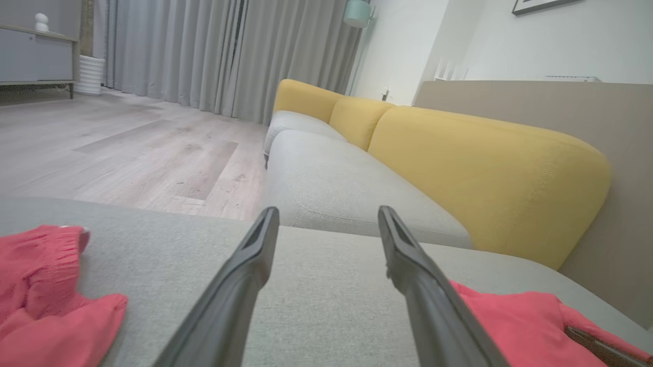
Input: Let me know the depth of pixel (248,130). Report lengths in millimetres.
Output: 2831 millimetres
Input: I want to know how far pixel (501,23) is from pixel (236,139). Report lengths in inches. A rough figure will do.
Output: 85 inches
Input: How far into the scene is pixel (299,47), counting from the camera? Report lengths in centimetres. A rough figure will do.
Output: 320 centimetres
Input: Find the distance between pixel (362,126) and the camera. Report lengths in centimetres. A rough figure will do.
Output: 179 centimetres
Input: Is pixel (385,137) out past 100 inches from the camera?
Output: no
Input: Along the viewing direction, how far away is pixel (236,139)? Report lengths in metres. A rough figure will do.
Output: 2.30 metres
